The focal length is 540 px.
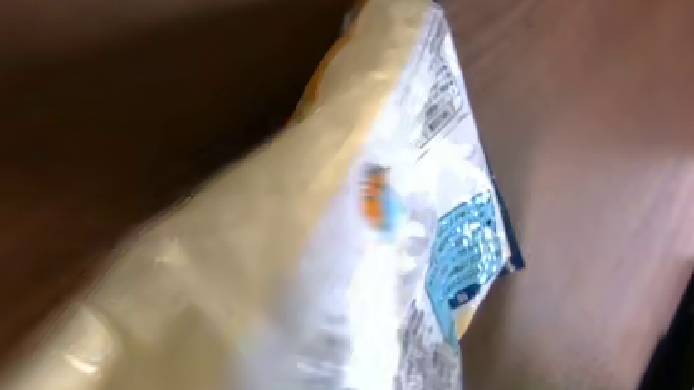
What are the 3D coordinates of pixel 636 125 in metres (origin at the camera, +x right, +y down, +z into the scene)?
(0.190, -0.045, 0.375)

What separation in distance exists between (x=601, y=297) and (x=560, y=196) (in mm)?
90

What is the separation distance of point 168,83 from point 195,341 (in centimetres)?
8.2

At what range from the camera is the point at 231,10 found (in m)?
0.16

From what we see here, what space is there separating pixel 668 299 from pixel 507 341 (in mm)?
244

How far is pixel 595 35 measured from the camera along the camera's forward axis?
1.064 feet

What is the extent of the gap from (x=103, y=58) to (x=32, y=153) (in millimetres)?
29

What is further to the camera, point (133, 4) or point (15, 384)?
point (133, 4)

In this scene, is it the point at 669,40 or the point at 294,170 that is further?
the point at 669,40

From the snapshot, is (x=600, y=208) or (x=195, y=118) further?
(x=600, y=208)

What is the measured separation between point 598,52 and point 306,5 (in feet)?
0.72

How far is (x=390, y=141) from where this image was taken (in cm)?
13.1

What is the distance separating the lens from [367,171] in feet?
0.38

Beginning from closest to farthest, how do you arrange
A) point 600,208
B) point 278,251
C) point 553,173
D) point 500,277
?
1. point 278,251
2. point 500,277
3. point 553,173
4. point 600,208

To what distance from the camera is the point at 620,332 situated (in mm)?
372

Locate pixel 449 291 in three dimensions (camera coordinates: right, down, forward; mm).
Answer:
(34, 33, 184)

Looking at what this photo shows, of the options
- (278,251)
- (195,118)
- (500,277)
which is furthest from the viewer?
(500,277)

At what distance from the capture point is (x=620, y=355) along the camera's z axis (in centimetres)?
37.4

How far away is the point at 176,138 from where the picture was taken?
145mm

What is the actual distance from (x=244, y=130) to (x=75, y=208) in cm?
5.4

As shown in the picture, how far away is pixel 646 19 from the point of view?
0.38 meters

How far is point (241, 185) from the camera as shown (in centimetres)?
10.2

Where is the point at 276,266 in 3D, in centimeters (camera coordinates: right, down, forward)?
(-1.3, 1.3, 9.4)
